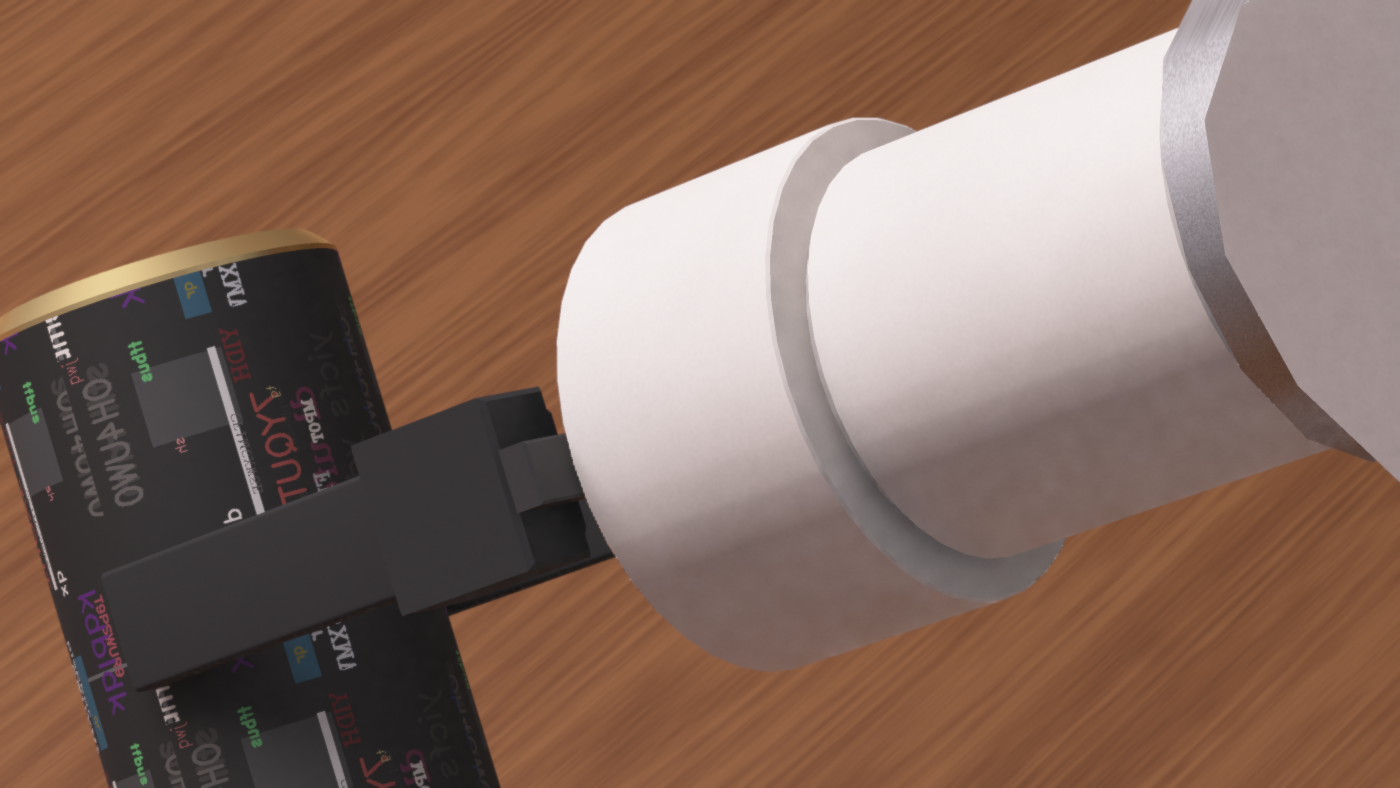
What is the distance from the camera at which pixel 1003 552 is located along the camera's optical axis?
896mm

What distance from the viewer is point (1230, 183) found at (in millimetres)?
818

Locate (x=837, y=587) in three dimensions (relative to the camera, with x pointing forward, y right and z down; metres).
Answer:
(0.892, 0.022, 0.031)

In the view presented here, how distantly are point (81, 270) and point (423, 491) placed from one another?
73.3 cm

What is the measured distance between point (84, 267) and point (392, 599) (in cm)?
71.4

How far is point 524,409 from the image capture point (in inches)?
35.68

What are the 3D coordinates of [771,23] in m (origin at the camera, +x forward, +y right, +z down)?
(1.721, 0.022, -0.113)

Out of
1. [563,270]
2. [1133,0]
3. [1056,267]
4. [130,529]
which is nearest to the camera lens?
[1056,267]

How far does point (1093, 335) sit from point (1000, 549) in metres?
0.057

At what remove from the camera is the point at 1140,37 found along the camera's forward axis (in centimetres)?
171.3

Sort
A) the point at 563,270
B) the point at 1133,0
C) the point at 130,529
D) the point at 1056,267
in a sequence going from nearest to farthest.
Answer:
1. the point at 1056,267
2. the point at 130,529
3. the point at 563,270
4. the point at 1133,0

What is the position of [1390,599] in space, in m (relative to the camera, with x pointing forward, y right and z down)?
(1.503, 0.184, 0.055)

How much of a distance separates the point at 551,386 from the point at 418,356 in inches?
1.60

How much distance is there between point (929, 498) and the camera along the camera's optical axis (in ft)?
2.888

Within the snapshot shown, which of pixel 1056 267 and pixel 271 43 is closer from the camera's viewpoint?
pixel 1056 267

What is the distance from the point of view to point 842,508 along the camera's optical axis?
87.8 centimetres

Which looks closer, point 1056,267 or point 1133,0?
point 1056,267

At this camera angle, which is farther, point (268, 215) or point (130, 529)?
point (268, 215)

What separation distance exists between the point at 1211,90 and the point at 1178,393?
0.155 ft

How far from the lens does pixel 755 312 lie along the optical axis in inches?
34.63

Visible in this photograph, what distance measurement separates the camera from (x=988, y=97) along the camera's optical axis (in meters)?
1.689

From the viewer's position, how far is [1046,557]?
0.917 meters
